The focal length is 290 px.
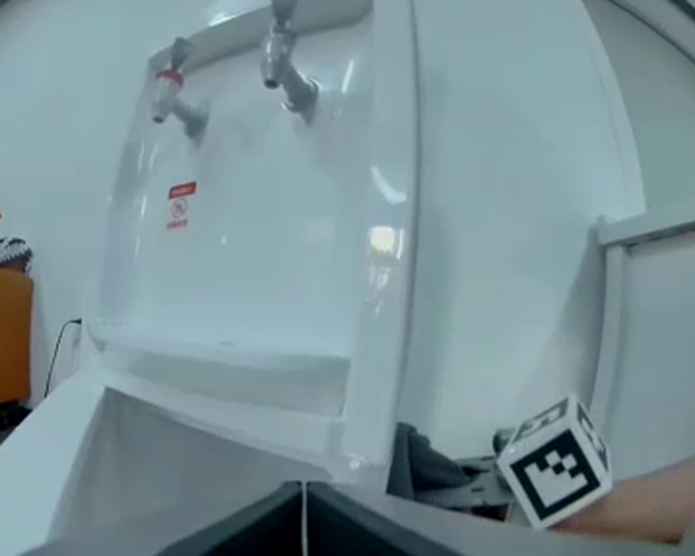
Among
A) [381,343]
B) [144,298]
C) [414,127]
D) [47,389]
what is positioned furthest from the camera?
[47,389]

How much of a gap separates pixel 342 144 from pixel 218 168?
0.109 meters

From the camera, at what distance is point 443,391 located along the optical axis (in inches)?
23.99

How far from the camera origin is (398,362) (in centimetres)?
14.3

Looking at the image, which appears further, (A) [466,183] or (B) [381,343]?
(A) [466,183]

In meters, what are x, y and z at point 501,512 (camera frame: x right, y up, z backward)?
(0.131, -0.178, -0.176)

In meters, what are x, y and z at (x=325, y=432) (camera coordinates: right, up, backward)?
(-0.011, -0.083, -0.142)

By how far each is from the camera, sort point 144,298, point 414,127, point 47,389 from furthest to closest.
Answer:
point 47,389
point 144,298
point 414,127

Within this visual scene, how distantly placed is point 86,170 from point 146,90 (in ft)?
2.329

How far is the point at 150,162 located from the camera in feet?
0.858

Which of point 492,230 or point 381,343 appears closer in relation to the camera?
point 381,343

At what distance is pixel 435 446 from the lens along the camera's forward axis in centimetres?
59.2

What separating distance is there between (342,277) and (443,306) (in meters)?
0.499

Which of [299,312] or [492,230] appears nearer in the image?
[299,312]

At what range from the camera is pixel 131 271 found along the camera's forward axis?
24.3cm

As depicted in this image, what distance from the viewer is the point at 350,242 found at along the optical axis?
197mm

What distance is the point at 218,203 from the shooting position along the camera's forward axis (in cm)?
23.1

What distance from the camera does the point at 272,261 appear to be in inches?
8.21

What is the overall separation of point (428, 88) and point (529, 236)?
44.6cm

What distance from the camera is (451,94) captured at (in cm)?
72.4

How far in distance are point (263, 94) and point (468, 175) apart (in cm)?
57.3

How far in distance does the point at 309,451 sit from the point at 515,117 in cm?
90.7

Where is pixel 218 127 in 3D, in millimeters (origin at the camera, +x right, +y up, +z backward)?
(-113, 143, -248)
